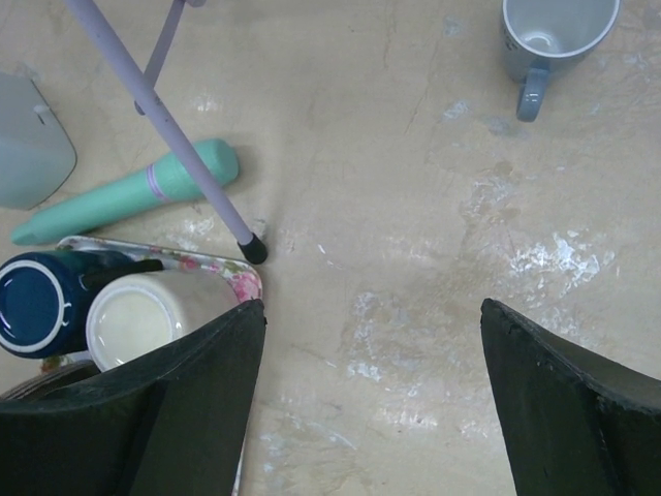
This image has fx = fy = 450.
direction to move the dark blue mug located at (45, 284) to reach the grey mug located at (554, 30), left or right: right
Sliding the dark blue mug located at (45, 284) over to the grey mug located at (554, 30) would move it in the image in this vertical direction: up.
